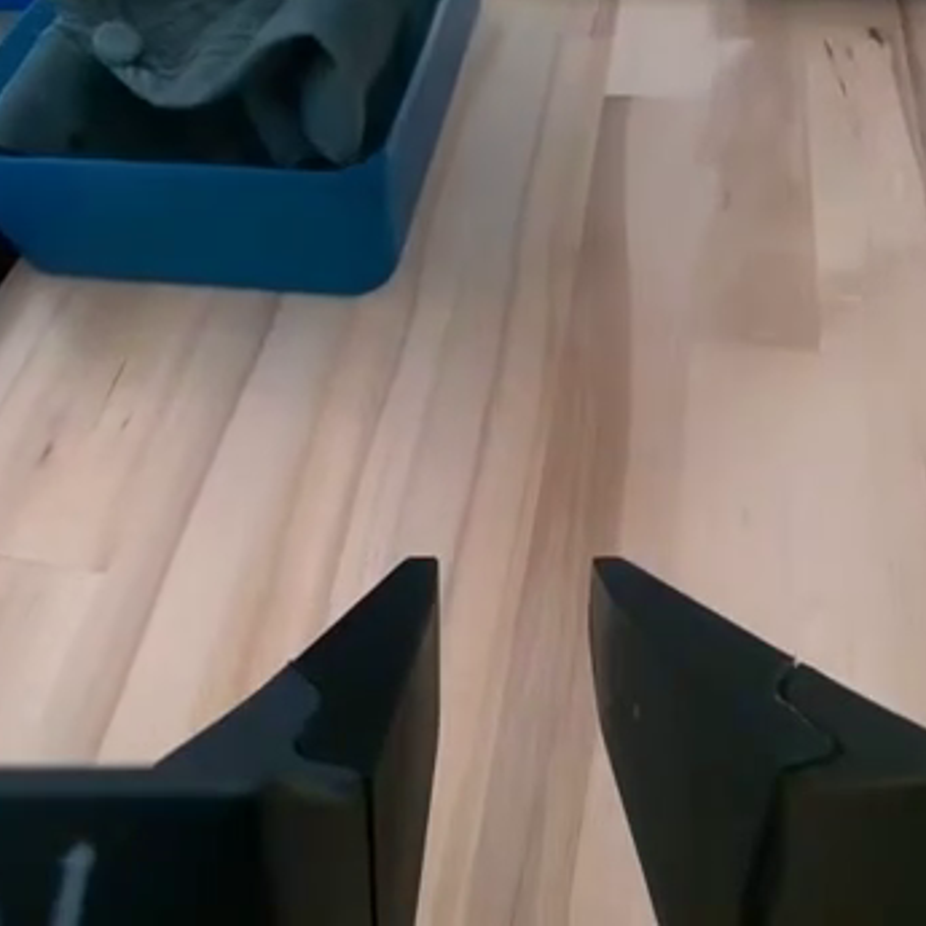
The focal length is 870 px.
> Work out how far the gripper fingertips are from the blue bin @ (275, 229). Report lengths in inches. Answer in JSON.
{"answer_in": 10.0}
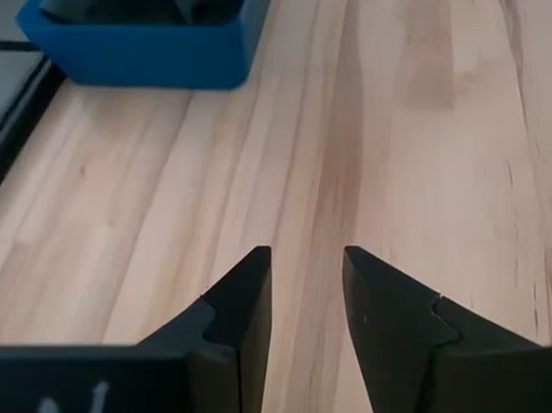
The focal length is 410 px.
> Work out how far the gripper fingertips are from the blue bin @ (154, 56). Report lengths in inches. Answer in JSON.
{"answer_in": 10.6}
